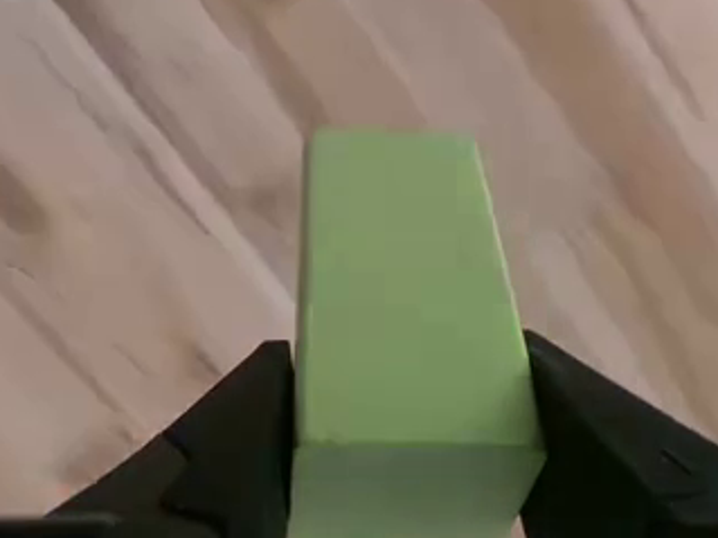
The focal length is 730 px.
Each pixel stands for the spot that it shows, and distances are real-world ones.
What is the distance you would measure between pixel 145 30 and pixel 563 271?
0.646ft

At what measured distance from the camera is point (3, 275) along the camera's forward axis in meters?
0.297

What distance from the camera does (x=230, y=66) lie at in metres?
0.283

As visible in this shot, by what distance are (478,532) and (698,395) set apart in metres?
0.269

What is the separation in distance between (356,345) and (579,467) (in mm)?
30

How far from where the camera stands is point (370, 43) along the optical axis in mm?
285

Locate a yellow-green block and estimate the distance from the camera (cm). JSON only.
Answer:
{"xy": [406, 332], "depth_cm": 9.5}

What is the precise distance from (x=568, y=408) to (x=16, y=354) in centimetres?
28.0

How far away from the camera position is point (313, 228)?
10.8cm

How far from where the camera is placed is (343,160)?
12.0cm

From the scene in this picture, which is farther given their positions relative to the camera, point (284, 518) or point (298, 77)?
point (298, 77)

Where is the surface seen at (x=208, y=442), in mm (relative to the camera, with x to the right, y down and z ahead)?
(-15, 17, 72)

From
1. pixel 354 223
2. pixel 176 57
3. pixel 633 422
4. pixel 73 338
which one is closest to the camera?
pixel 633 422

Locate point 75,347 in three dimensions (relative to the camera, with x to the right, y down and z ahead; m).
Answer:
(-0.121, 0.033, 0.306)

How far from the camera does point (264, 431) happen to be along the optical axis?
78mm

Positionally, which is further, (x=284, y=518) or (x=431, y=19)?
(x=431, y=19)

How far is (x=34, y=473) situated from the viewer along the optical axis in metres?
0.319

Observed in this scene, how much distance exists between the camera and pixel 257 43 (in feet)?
0.924
